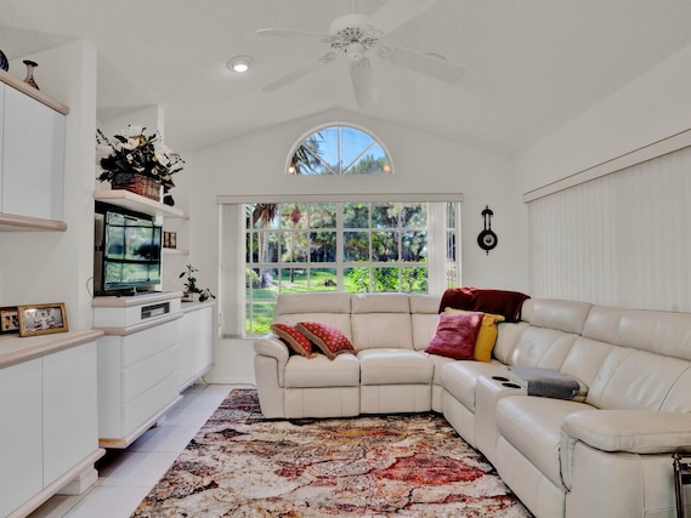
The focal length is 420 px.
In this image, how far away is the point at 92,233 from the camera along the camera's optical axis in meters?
2.53

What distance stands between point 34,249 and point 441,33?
2829 mm

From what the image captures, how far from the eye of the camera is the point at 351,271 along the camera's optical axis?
15.5 feet

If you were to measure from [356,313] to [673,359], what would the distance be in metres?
2.55

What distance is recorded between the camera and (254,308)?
475 cm

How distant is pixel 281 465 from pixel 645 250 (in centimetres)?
271

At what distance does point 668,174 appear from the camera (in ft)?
8.60

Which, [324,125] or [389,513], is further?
[324,125]

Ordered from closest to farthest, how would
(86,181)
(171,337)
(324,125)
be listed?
1. (86,181)
2. (171,337)
3. (324,125)

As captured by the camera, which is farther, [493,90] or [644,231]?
[493,90]

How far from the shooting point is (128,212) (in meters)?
3.22

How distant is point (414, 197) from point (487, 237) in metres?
0.90

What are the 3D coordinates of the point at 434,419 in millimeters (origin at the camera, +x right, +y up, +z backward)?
(715, -1295, -3438)

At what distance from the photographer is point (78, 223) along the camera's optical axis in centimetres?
240

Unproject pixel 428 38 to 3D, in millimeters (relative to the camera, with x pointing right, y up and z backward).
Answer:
(557, 1493, -2877)

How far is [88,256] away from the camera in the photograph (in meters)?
2.48

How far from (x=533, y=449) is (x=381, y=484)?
87 cm

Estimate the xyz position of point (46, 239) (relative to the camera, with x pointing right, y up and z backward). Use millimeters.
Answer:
(-1712, 111, -2398)

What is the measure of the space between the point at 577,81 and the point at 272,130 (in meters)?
2.94

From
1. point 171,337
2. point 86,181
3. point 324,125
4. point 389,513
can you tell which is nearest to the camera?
point 389,513

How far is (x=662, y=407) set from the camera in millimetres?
2056

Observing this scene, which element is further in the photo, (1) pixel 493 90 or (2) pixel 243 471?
(1) pixel 493 90

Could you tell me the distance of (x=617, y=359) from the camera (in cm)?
246
